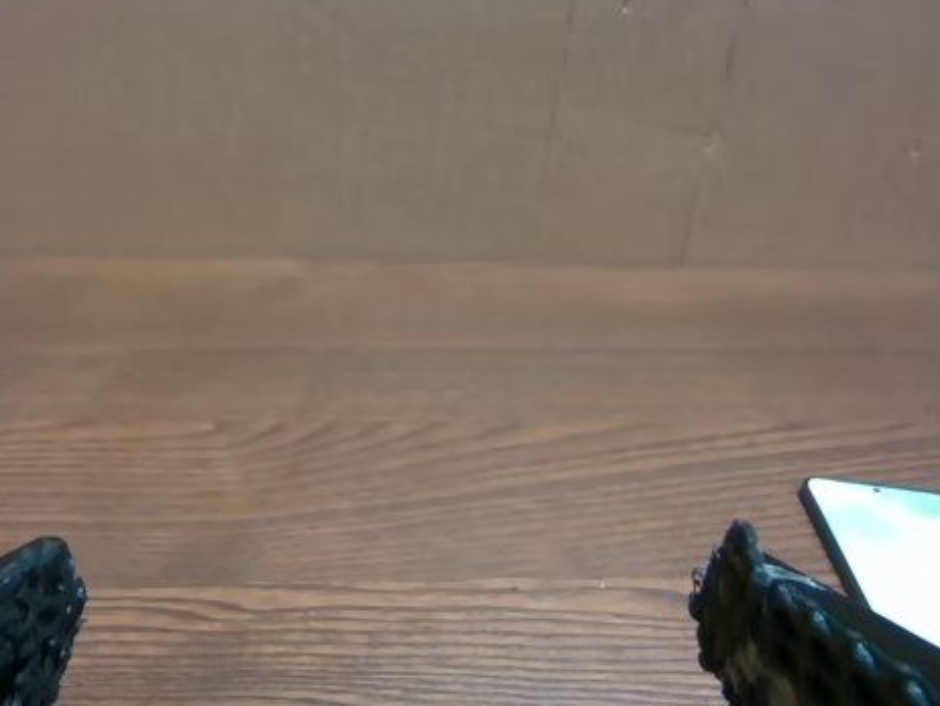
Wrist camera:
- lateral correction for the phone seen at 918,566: right
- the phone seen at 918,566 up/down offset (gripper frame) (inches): 6.3 down
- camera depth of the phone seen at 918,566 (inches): 12.2
